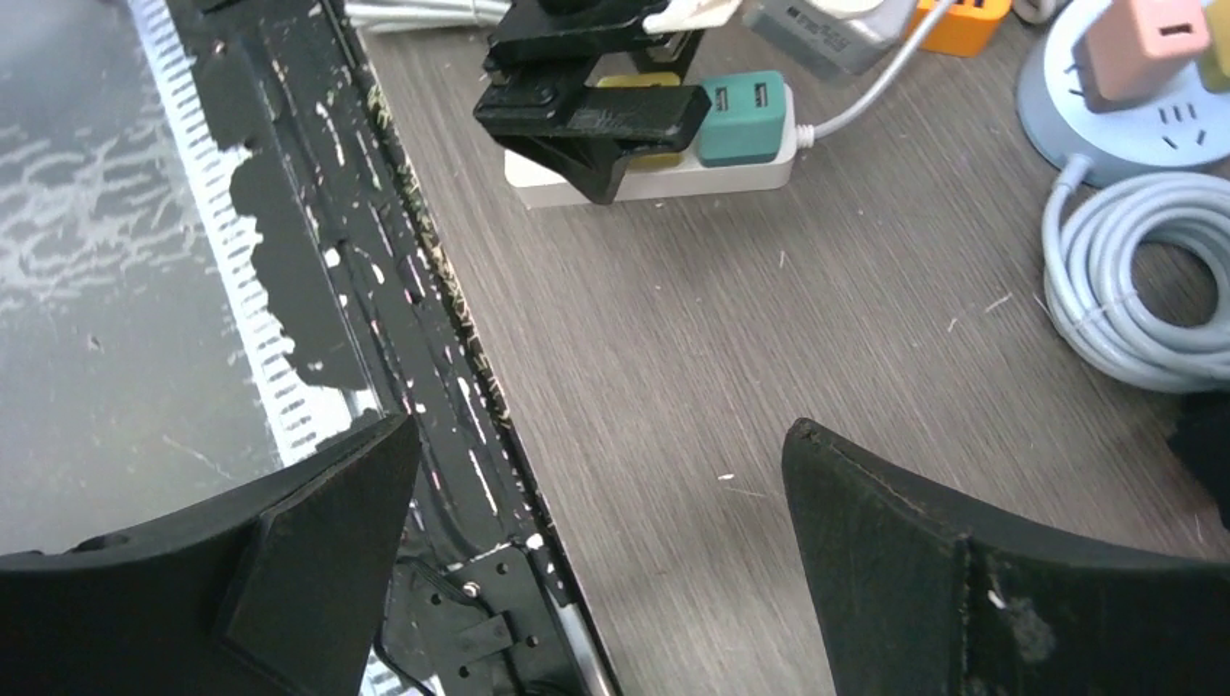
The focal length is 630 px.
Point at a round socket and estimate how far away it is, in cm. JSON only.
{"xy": [1116, 132], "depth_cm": 30.5}
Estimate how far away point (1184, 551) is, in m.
0.298
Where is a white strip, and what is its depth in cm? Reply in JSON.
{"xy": [698, 174], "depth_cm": 34.1}
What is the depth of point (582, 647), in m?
0.332
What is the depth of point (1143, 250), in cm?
32.0
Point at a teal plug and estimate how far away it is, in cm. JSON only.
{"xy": [741, 115], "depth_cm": 28.6}
